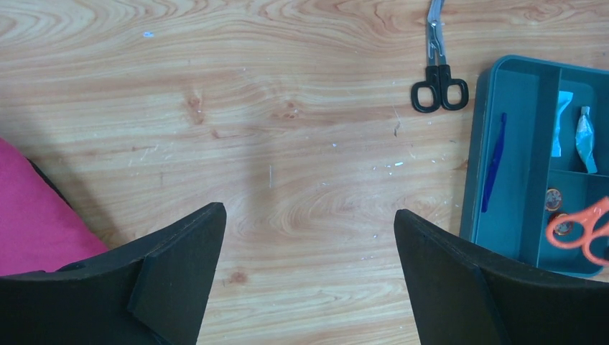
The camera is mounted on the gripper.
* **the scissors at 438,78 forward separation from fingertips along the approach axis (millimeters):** 203
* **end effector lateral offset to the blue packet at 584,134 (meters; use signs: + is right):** +0.299
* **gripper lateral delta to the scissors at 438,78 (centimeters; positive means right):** +13.0
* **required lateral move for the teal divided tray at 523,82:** right
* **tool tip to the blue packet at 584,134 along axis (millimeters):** 174
